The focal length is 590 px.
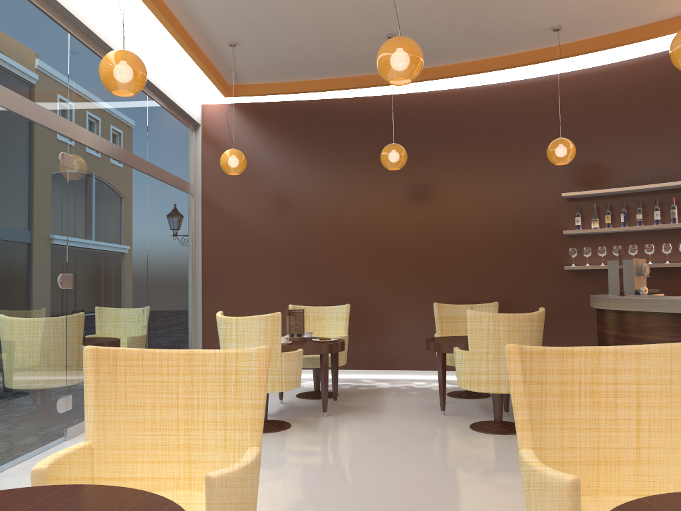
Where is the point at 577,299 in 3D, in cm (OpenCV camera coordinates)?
(285, 53, 708)

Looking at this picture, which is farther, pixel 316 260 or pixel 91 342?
pixel 316 260

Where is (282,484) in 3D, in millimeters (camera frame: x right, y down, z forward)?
(-357, 1422, 3660)

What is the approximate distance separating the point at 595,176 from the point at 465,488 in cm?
478

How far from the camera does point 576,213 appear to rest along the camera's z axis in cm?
698

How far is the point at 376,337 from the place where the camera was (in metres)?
7.87

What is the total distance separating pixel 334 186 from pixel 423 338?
236 centimetres

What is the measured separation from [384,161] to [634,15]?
3.00 metres

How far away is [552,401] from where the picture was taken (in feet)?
7.00

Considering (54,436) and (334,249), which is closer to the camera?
(54,436)

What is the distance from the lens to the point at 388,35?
6.56 m

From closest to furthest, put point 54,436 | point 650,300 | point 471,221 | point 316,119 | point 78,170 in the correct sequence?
point 650,300, point 54,436, point 78,170, point 471,221, point 316,119

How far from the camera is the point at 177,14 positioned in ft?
19.7

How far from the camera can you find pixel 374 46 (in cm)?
686

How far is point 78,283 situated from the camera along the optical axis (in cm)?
505

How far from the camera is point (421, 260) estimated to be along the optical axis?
779 cm

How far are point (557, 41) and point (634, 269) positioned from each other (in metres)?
2.89

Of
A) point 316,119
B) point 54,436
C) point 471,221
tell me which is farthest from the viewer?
point 316,119

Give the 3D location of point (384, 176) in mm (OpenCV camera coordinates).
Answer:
(596, -1062, 7946)

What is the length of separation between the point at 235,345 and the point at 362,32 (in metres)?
3.73

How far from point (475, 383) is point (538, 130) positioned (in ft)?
12.8

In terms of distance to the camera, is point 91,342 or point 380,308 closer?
point 91,342

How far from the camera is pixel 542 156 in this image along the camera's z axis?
7.34 metres
